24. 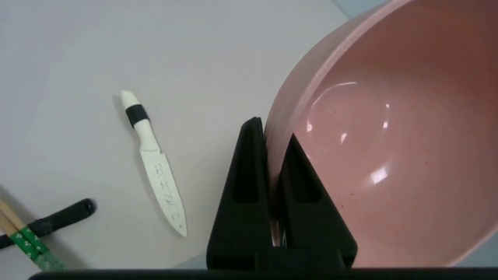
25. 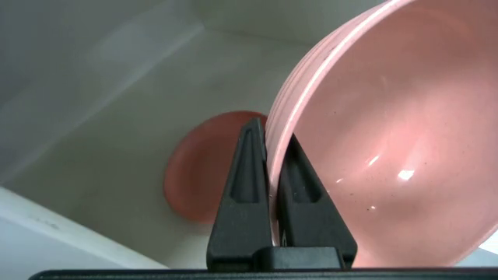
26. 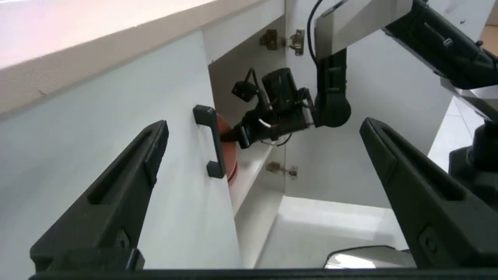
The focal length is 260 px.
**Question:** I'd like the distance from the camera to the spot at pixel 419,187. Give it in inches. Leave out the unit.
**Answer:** 3.3

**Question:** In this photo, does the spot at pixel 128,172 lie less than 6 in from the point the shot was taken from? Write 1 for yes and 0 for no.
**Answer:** 1

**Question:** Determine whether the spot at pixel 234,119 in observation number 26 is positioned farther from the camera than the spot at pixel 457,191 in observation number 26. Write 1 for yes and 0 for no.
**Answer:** 1

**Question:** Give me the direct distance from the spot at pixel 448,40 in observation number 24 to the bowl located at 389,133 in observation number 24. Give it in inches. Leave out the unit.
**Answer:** 2.1

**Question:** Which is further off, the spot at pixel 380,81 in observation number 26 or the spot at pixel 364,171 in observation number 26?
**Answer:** spot at pixel 364,171 in observation number 26

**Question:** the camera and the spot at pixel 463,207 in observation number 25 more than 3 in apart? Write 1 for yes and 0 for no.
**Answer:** 1

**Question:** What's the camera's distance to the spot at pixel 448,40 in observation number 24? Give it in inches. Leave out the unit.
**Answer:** 4.5

